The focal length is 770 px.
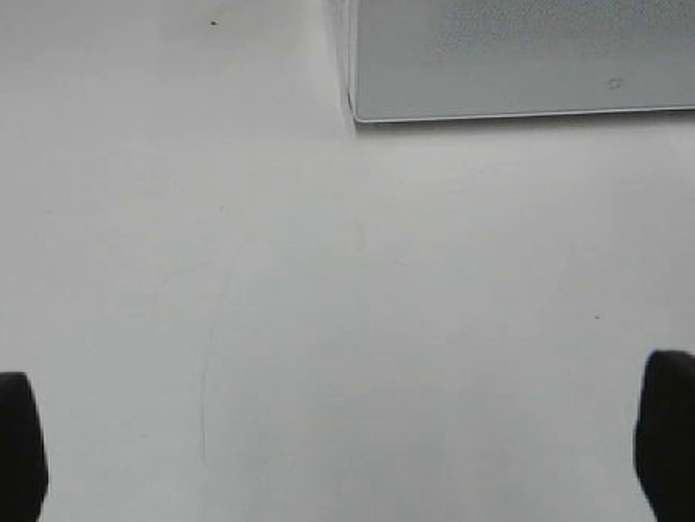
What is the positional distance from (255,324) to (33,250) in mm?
148

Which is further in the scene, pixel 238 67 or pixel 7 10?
pixel 7 10

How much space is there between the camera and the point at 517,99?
0.519 m

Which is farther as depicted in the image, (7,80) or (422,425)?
(7,80)

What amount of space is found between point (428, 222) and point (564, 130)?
0.437 ft

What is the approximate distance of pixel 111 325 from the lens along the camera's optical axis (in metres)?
0.431

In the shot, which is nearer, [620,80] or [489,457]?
[489,457]

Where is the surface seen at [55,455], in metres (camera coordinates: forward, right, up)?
(0.381, -0.143, -0.095)

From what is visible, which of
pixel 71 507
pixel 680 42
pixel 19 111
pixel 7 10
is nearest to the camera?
pixel 71 507

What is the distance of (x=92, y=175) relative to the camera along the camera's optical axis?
0.511m

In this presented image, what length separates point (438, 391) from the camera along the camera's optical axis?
1.326 feet

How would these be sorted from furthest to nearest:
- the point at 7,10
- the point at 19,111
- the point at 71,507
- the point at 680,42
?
the point at 7,10 → the point at 19,111 → the point at 680,42 → the point at 71,507

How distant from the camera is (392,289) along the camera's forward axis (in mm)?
448

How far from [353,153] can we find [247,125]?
0.266ft

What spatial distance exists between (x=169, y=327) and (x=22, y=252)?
11.2 centimetres

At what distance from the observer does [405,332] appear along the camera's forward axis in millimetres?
429

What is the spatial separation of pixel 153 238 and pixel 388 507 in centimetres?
21.9

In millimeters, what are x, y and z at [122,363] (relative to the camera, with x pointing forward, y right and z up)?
(415, -121, -55)

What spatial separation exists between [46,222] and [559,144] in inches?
13.45

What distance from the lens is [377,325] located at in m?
0.432

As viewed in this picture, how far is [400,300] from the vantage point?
443mm

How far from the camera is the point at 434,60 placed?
1.597ft

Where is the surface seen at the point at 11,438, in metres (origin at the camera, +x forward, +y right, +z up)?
(0.111, -0.048, -0.025)
